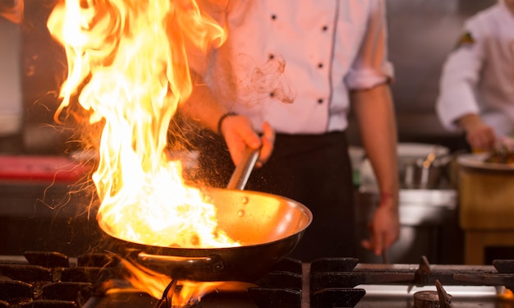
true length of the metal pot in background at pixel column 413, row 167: 1.0 ft
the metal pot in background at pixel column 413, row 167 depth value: 9.3 ft
